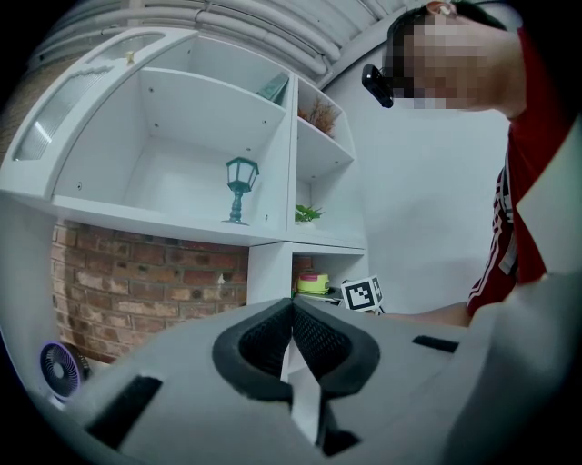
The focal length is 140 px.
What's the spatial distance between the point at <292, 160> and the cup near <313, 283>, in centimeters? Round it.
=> 29 cm
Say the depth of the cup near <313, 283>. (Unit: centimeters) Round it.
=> 32 cm
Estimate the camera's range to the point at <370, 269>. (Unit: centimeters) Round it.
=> 54 cm
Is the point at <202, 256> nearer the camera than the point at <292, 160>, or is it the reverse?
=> the point at <292, 160>
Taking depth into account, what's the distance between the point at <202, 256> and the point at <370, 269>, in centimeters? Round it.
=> 67 cm
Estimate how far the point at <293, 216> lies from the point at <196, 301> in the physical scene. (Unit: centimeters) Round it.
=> 43 cm
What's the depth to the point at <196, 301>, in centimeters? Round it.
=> 37 cm
